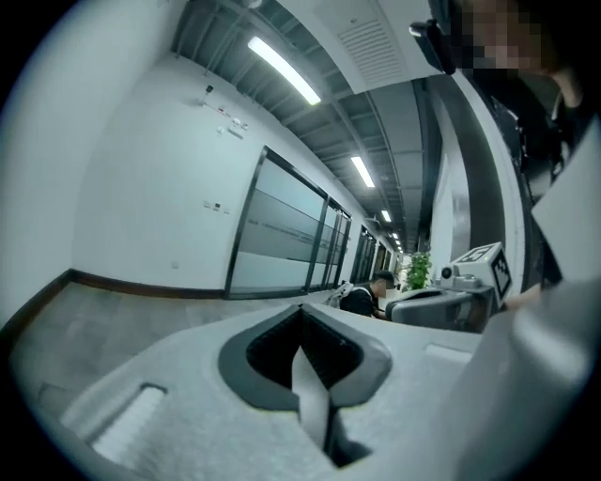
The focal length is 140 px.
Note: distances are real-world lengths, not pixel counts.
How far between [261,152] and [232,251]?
5.495 ft

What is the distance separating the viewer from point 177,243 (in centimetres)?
143.2

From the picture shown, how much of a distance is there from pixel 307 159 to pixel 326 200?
112.3cm

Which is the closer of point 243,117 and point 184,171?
point 184,171

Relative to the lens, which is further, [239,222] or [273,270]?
[273,270]

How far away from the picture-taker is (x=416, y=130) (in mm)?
1344

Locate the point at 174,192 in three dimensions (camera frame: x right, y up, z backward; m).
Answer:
(-1.547, 0.527, -1.346)

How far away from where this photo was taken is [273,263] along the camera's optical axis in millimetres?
2603

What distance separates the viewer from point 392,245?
456.0 cm

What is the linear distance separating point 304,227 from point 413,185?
2.617m

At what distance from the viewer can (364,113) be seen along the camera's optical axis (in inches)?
67.46

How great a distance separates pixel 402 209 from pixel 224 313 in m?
5.084

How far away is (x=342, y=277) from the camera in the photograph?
4295mm

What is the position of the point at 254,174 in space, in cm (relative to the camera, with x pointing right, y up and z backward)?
(-75.7, 98.1, -210.9)

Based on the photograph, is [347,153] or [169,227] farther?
[347,153]

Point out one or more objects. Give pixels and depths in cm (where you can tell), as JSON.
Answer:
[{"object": "green plant", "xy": [418, 271], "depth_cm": 199.1}, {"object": "glass partition", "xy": [283, 240]}]

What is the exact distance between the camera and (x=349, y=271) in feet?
15.077

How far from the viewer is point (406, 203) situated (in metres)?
3.386
